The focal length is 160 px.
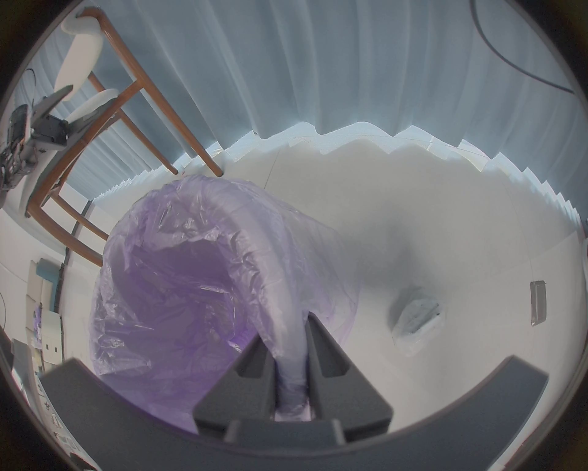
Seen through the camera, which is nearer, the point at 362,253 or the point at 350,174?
the point at 362,253

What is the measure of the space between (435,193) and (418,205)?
61 mm

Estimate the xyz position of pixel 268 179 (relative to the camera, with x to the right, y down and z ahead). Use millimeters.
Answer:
(-70, -157, 429)

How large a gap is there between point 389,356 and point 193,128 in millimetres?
902

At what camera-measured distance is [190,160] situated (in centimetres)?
64.6

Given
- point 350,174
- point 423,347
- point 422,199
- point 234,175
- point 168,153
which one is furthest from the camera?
point 168,153

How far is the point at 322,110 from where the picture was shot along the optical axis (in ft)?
1.210

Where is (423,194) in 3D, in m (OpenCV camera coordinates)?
(0.287, -0.091, 0.286)

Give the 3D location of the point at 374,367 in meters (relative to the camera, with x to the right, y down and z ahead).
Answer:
(0.127, 0.207, 0.188)

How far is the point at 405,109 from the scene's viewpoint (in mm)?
292

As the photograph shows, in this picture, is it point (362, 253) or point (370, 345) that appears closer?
point (370, 345)

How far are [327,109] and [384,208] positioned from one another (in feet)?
1.031

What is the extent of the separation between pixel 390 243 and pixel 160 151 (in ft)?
3.124

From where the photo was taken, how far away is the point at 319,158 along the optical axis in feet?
1.348

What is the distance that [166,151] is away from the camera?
0.580 metres

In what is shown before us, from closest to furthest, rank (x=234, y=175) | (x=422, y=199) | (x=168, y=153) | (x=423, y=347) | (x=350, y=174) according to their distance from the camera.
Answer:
(x=423, y=347) < (x=422, y=199) < (x=350, y=174) < (x=234, y=175) < (x=168, y=153)

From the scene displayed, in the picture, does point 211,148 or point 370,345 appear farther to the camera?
point 211,148

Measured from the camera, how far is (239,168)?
49.6cm

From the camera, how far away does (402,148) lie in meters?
0.353

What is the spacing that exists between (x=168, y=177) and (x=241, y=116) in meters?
0.488

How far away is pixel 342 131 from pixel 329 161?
0.155 m

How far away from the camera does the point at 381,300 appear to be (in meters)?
0.233

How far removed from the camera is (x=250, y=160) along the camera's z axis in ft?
1.640
